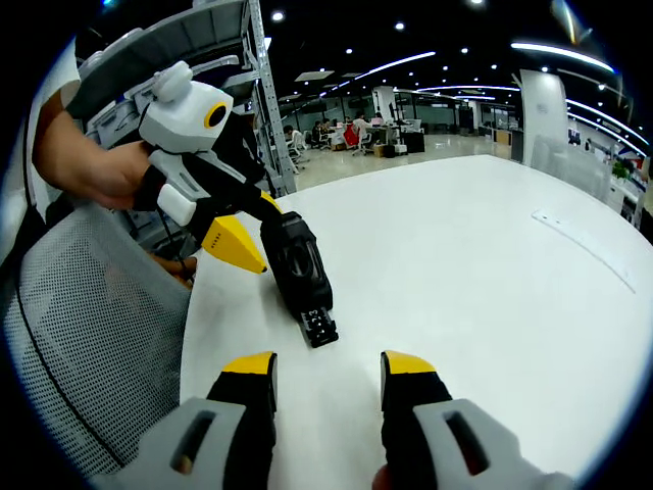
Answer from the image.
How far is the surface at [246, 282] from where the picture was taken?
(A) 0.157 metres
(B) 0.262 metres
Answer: (B)
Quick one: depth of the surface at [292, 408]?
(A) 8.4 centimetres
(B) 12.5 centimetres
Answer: (B)
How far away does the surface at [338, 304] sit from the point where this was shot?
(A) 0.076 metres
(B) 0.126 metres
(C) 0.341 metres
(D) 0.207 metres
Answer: (D)
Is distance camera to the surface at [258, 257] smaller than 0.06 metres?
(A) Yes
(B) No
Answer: (B)
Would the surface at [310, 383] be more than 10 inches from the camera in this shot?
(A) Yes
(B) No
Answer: (B)
